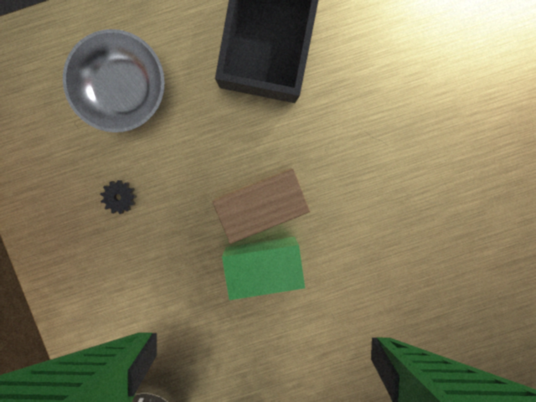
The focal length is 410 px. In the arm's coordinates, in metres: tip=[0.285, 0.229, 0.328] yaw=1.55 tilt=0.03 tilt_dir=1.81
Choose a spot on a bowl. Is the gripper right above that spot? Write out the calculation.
Bowl: at (113, 80)
Spot straight below the gripper: (259, 228)
Offset right in the image: about -0.145 m
Offset up in the image: about 0.137 m
Image right, in the arm's axes = (cos(yaw), sin(yaw)) = (cos(1.55), sin(1.55)) = (0.021, 1.000)
Image up, in the arm's axes = (-sin(yaw), cos(yaw)) = (-1.000, 0.021)
Move = offset right * image right + offset up * image up = -0.145 * (0.021, 1.000) + 0.137 * (-1.000, 0.021) = (-0.140, -0.142) m
Target = tip + move = (0.285, 0.229) + (-0.140, -0.142) = (0.145, 0.087) m
Length of the move = sqrt((-0.140)^2 + (-0.142)^2) = 0.199 m
Lined up (within 0.02 m)? 0.199 >= 0.02, so no
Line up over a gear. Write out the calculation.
Gear: at (114, 201)
Spot straight below the gripper: (259, 228)
Offset right in the image: about -0.143 m
Offset up in the image: about 0.020 m
Image right, in the arm's axes = (cos(yaw), sin(yaw)) = (cos(1.55), sin(1.55)) = (0.021, 1.000)
Image up, in the arm's axes = (-sin(yaw), cos(yaw)) = (-1.000, 0.021)
Move = offset right * image right + offset up * image up = -0.143 * (0.021, 1.000) + 0.020 * (-1.000, 0.021) = (-0.023, -0.143) m
Target = tip + move = (0.285, 0.229) + (-0.023, -0.143) = (0.262, 0.086) m
Length of the move = sqrt((-0.023)^2 + (-0.143)^2) = 0.145 m
Lined up before moving (within 0.02 m)? 0.145 >= 0.02, so no
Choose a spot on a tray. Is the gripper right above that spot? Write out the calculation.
Tray: at (265, 47)
Spot straight below the gripper: (259, 228)
Offset right in the image: about 0.002 m
Offset up in the image: about 0.174 m
Image right, in the arm's axes = (cos(yaw), sin(yaw)) = (cos(1.55), sin(1.55)) = (0.021, 1.000)
Image up, in the arm's axes = (-sin(yaw), cos(yaw)) = (-1.000, 0.021)
Move = offset right * image right + offset up * image up = 0.002 * (0.021, 1.000) + 0.174 * (-1.000, 0.021) = (-0.174, 0.006) m
Target = tip + move = (0.285, 0.229) + (-0.174, 0.006) = (0.111, 0.235) m
Length of the move = sqrt((-0.174)^2 + 0.006^2) = 0.174 m
Lined up (within 0.02 m)? 0.174 >= 0.02, so no
